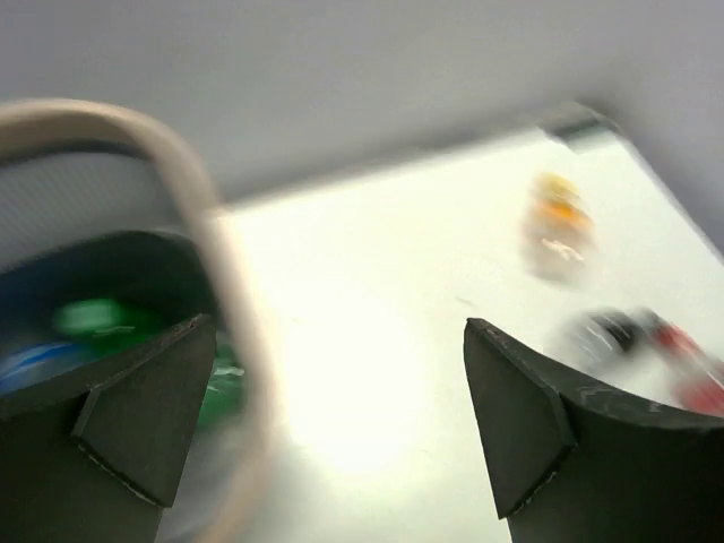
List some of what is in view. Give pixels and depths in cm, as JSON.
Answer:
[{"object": "red-labelled bottle", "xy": [651, 341], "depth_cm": 55.2}, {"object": "orange bottle", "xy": [554, 226], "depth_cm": 60.6}, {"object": "green bottle", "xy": [96, 320], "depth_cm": 35.0}]

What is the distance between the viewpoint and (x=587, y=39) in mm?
622

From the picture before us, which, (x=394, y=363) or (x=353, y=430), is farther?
(x=394, y=363)

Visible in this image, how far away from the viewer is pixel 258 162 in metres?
0.567

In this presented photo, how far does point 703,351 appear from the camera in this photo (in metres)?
0.560

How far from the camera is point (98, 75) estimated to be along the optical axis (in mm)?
385

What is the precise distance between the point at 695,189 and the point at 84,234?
31.00 inches

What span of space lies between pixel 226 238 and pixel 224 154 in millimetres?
102

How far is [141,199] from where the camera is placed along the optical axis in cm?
28.8

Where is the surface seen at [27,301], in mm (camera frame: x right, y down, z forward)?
(-250, 20, 336)

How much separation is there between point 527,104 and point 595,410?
74.2cm

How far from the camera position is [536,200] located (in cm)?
63.4

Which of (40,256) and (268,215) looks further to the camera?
(268,215)

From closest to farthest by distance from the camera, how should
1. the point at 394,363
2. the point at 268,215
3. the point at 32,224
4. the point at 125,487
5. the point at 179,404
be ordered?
the point at 125,487 < the point at 179,404 < the point at 32,224 < the point at 394,363 < the point at 268,215

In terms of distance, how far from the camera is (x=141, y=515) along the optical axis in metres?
0.101

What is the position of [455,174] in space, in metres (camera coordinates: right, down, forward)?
(0.146, -0.145, 0.638)

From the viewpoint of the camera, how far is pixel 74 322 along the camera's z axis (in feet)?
1.108

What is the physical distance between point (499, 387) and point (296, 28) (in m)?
0.419
